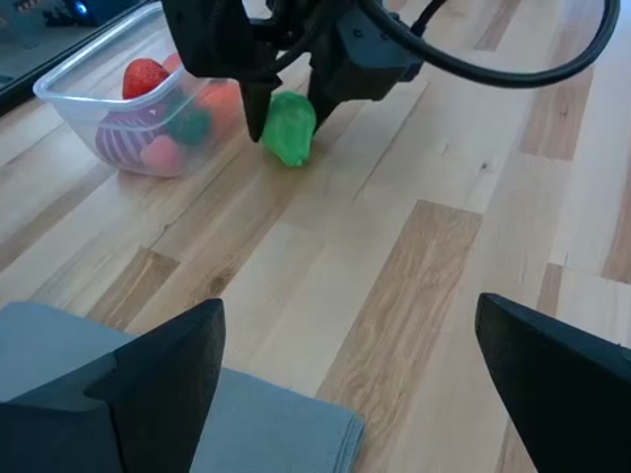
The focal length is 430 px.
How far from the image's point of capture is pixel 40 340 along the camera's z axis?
25.5cm

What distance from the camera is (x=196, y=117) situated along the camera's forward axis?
13.81 inches

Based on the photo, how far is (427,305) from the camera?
0.255 m

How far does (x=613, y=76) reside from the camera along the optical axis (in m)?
0.380

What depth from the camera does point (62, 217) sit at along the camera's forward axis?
0.358 m

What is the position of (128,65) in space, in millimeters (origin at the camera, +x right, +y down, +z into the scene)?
(-176, -161, 397)

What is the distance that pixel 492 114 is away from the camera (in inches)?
14.46

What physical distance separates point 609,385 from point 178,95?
12.53 inches

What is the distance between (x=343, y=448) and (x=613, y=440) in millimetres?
152

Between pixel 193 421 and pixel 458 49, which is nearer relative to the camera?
pixel 193 421

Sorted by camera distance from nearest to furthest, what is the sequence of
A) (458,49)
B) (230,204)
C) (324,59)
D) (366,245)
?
(324,59) < (366,245) < (230,204) < (458,49)

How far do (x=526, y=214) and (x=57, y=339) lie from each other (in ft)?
1.025

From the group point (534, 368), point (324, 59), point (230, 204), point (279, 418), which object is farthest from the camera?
point (230, 204)

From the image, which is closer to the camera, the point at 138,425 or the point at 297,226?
the point at 138,425

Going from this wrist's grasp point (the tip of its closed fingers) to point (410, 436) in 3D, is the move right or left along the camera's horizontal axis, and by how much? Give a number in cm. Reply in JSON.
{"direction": "right", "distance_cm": 3.8}

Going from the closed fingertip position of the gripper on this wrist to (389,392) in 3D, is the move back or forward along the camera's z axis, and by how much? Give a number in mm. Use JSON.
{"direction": "forward", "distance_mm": 114}

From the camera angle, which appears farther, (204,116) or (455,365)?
(204,116)

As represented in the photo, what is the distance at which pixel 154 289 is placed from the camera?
292 mm

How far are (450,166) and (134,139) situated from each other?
0.247 metres

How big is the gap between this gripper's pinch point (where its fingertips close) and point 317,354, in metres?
0.143

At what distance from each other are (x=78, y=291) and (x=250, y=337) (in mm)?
140

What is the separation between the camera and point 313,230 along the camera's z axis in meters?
0.308

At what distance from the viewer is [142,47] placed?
40.8cm

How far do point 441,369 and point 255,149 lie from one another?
0.813 ft

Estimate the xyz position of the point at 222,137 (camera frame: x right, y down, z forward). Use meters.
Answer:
(-0.086, -0.092, 0.394)

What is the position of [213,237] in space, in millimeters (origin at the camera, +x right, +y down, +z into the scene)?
(-76, 0, 317)

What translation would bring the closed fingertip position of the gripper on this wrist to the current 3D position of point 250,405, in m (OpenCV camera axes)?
(-0.042, 0.067, 0.110)
